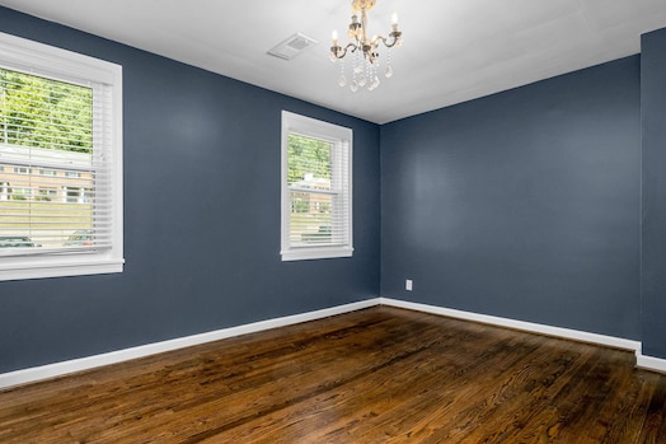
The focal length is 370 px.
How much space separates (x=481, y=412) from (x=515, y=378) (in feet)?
2.31

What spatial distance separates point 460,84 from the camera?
4069 mm

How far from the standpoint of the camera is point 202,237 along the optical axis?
3.44 meters

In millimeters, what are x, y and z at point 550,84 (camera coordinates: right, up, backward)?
(2219, 1397, -3967)

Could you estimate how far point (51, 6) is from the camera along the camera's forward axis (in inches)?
98.2

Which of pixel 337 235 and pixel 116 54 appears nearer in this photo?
pixel 116 54

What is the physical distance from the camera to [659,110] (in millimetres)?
3004

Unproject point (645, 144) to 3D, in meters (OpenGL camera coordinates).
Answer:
(2.44, 0.60, -3.06)

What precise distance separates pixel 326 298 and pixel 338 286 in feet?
0.85

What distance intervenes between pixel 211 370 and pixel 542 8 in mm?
3545

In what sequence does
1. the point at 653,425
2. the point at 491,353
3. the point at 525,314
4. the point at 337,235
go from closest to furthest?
the point at 653,425 → the point at 491,353 → the point at 525,314 → the point at 337,235

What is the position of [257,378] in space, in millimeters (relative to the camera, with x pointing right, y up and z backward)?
(-559, -1149, -2628)

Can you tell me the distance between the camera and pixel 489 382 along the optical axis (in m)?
2.65

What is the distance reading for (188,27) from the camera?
2798mm

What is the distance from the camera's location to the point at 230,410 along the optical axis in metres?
2.15

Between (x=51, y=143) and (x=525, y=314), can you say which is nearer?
(x=51, y=143)

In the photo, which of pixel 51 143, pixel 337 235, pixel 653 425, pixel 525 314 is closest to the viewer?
pixel 653 425

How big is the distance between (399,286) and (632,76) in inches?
129

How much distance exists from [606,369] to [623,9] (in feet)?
8.64

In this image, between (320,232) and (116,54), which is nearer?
(116,54)

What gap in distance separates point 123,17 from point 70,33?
1.59 feet

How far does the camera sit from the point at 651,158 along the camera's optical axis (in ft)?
9.89

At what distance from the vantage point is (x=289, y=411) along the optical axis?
2.15 meters
